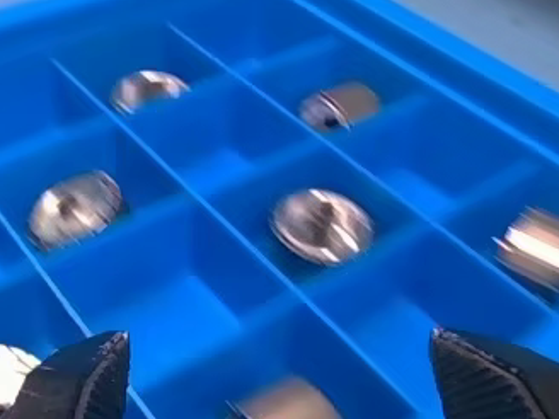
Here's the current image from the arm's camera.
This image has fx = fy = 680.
Question: For my depth test, please say which of point x=406, y=140 and point x=229, y=230 is the farther object. Tell me briefly.
Answer: Between point x=229, y=230 and point x=406, y=140, the one that lies farther from the camera is point x=406, y=140.

Question: Point x=256, y=87 is how far from the camera? Tell me briefly.
Answer: Looking through the camera, point x=256, y=87 is about 28.6 centimetres away.

Question: Say the depth of point x=230, y=24. Tell me briefly.
Answer: Relative to the camera, point x=230, y=24 sits at a depth of 31.9 centimetres.

Question: Measure the straight-line distance from point x=229, y=230 to point x=74, y=143. Tell me briefly.
Answer: Measured point to point, point x=229, y=230 and point x=74, y=143 are 7.5 centimetres apart.

